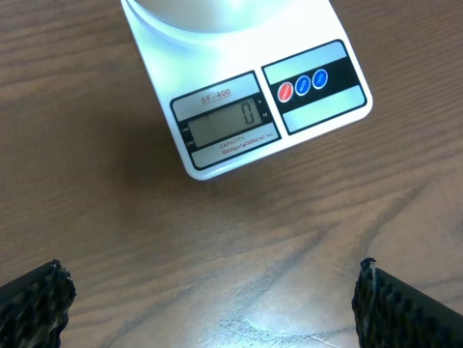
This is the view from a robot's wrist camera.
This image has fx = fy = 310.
In the direction the gripper is pointing, how far off is the white scale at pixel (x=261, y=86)? Measure in inches.
Answer:
6.5 in
In which direction and by how much should the end effector translate sideways to align with the white scale? Measure in inches.
Answer:
Right: 1.4 in
In the wrist cam, what up/down offset separates the end effector's pointing axis from the white scale? Measure in inches.
Answer:
Up: 1.1 in
